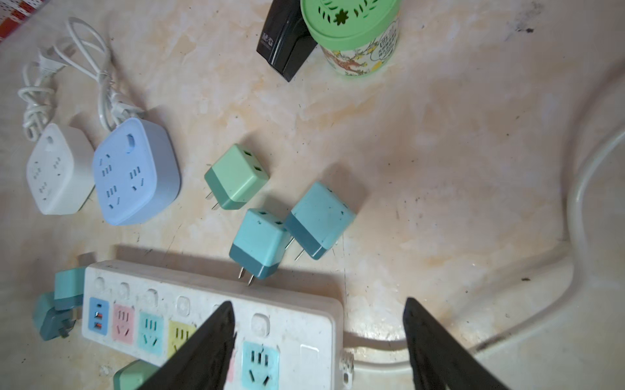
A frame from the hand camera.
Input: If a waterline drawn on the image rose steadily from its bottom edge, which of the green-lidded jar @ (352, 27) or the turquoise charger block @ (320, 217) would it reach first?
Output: the turquoise charger block
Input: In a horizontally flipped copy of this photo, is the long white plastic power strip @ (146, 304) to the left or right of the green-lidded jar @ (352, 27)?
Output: right
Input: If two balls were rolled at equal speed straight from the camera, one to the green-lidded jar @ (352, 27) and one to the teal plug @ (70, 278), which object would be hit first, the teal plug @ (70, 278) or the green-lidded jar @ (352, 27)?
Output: the green-lidded jar
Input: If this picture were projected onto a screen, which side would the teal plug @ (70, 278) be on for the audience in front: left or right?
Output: left
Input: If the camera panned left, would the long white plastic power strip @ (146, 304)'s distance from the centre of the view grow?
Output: no
